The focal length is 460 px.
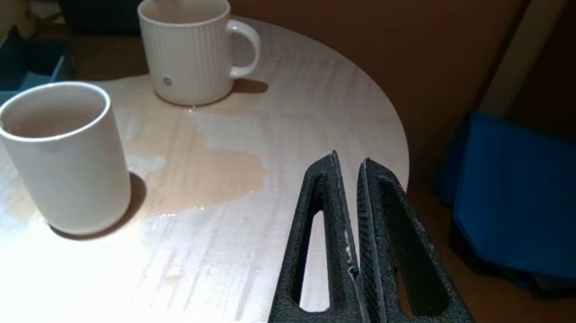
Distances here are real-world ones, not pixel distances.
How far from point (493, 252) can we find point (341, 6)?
436mm

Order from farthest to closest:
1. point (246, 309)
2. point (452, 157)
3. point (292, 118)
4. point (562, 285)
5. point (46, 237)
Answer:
point (452, 157) > point (562, 285) > point (292, 118) > point (46, 237) > point (246, 309)

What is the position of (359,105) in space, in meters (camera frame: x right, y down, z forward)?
(0.080, -0.063, 0.523)

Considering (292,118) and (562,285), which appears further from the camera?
(562,285)

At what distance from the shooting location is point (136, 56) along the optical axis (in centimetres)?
60.8

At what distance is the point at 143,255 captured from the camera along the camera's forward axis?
35.7cm

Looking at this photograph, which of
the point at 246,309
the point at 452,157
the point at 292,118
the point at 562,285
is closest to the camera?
the point at 246,309

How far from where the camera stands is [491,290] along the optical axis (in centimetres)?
67.5

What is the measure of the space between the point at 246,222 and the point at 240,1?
45.1cm

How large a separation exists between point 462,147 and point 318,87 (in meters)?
0.32

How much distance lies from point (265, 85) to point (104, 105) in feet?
0.78

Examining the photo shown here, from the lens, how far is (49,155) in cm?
31.0

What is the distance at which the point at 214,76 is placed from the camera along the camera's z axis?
0.50m

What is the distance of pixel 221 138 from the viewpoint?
0.47 meters

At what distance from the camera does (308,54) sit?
0.62m

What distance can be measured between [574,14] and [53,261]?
0.73 m

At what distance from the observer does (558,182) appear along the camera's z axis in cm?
70.0

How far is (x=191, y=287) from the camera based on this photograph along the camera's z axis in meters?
0.33

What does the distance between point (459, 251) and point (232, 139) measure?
0.45m

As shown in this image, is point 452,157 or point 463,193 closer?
point 463,193

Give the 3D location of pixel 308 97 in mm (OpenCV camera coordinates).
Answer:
(25, -73, 537)

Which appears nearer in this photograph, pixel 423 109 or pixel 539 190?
pixel 539 190

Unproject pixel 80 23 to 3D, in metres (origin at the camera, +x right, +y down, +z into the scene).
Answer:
(-0.274, -0.182, 0.645)
